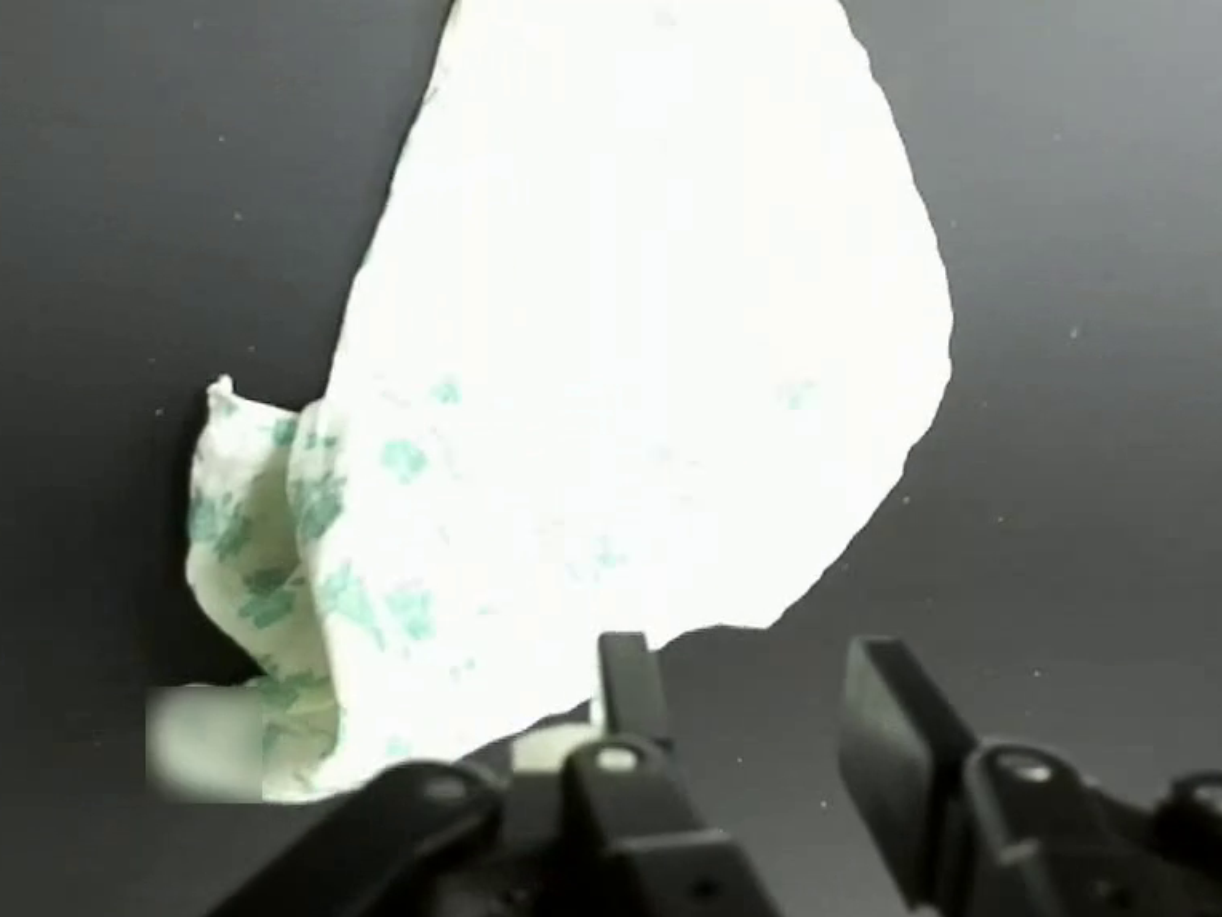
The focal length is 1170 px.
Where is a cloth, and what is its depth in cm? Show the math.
Location: (592, 453)
Endpoints: (210, 400), (938, 400)
Apparent size = 938 − 210 = 728 px
Real size ≈ 21.2 cm
Depth = focal length × real size / apparent size = 1170 × 21.2 / 728 = 34.1 cm
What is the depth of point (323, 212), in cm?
29.5
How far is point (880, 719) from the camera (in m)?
0.15
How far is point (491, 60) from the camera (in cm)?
29.1
